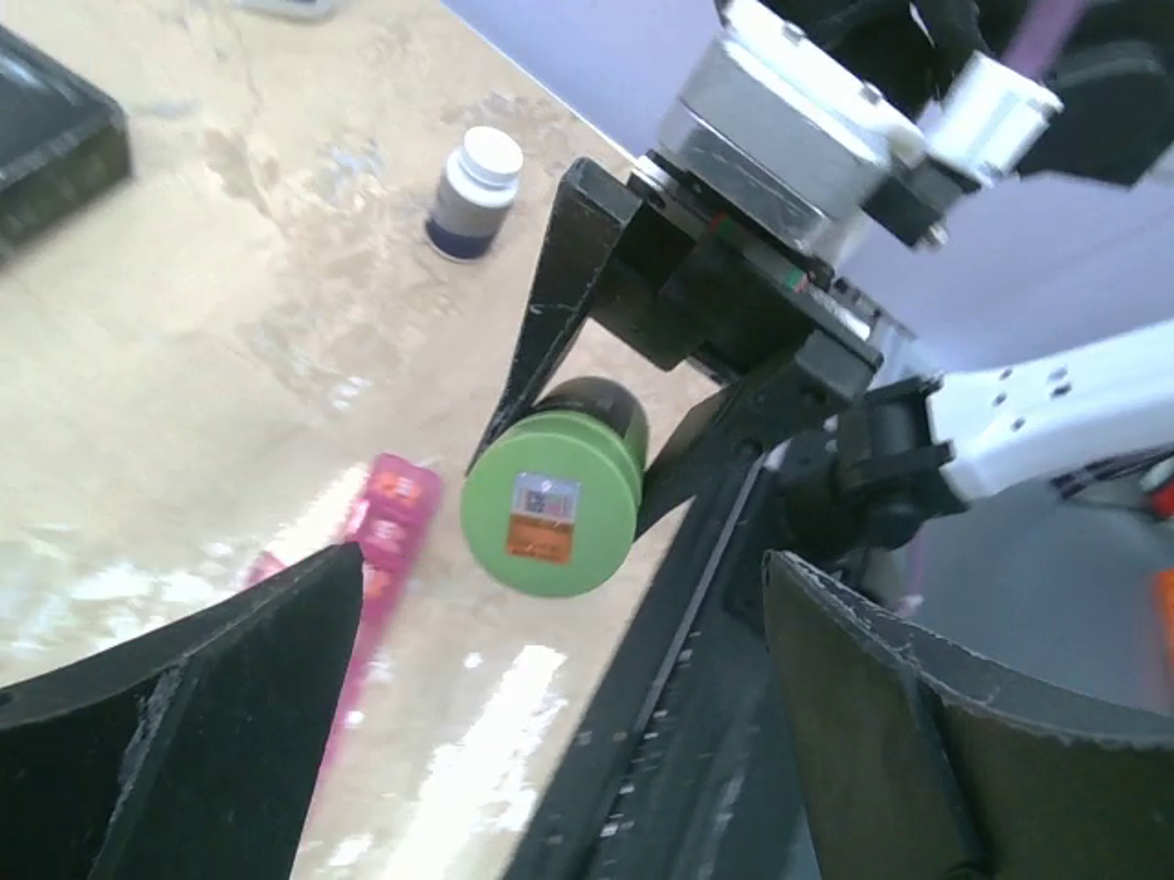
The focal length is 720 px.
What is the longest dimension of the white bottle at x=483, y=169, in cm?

About 9.2 cm

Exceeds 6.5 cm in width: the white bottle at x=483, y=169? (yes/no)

No

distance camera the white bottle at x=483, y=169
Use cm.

About 45.4 cm

